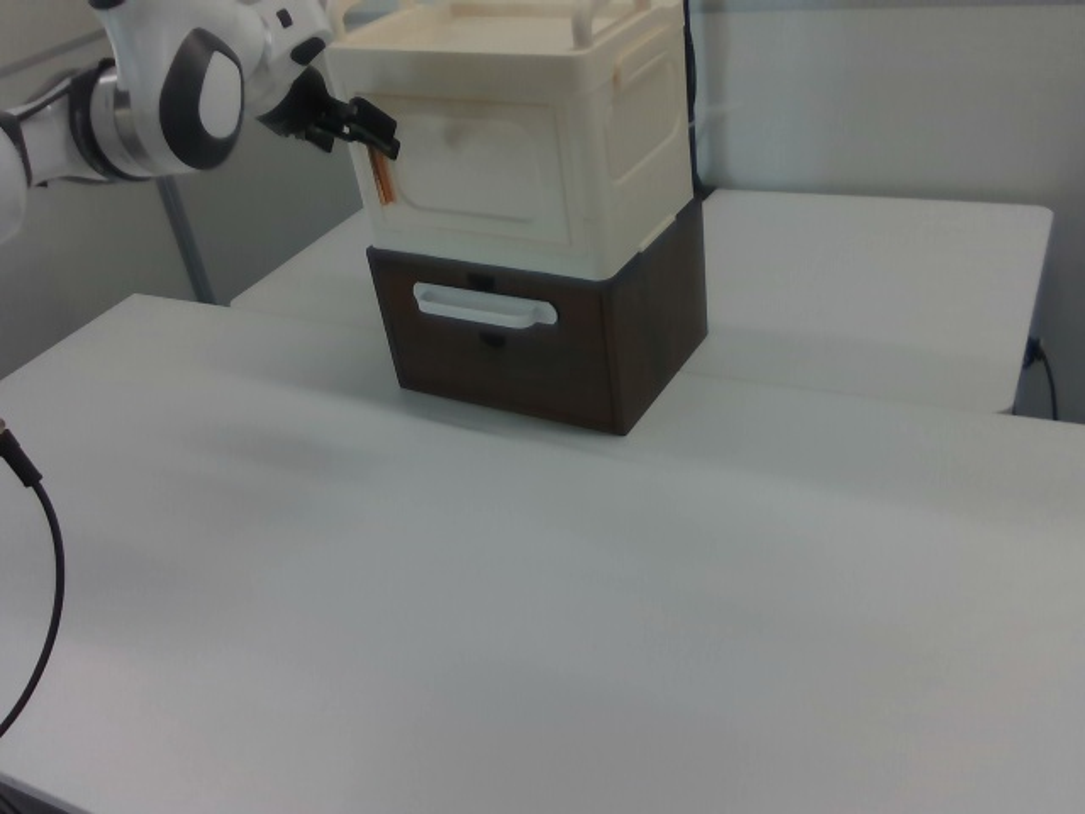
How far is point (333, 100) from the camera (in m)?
1.037
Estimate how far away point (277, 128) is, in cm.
102.3
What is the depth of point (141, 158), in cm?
87.3
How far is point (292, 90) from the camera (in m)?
0.990
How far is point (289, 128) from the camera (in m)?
1.022
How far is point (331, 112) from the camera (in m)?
1.036
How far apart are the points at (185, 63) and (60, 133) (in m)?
0.130
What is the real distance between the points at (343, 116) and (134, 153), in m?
0.237
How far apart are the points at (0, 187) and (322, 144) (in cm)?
50.4
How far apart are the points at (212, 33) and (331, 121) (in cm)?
18.2
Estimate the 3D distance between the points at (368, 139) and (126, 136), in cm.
27.9
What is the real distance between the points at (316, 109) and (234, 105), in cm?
14.5
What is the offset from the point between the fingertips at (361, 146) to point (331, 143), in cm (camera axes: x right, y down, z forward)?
-3.8, -0.8, 1.7
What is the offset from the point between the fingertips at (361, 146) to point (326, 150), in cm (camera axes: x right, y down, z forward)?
-4.2, 0.1, 1.2
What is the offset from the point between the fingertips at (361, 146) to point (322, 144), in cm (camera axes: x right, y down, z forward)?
-4.5, -0.3, 0.5
